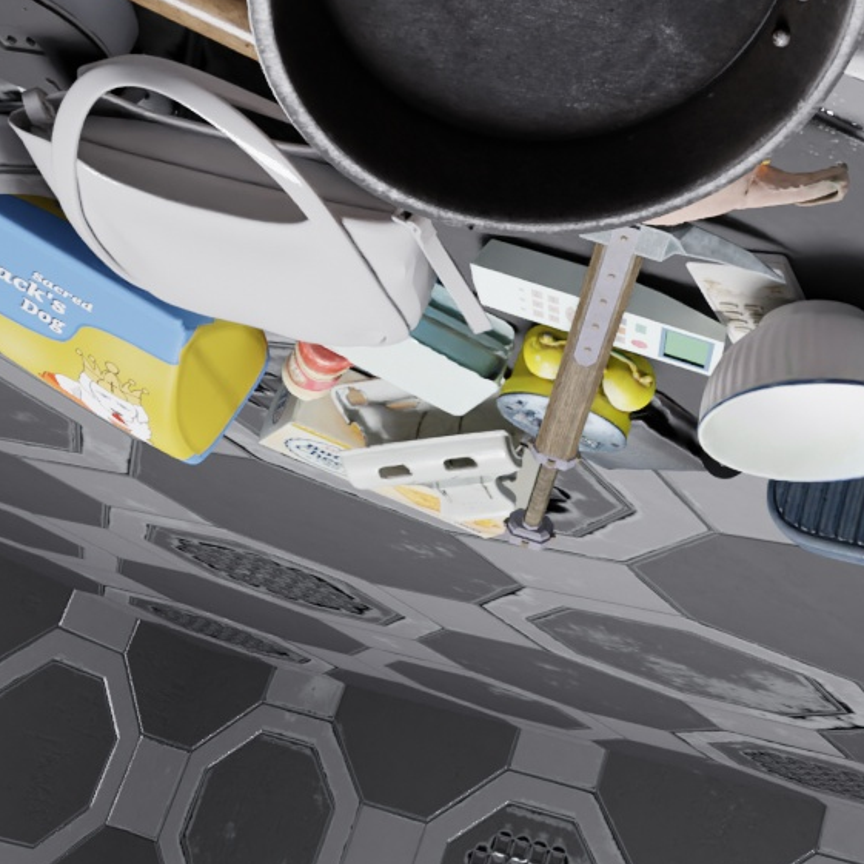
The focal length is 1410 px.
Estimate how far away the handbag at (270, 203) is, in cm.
64.0
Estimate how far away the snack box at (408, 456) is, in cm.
109.7
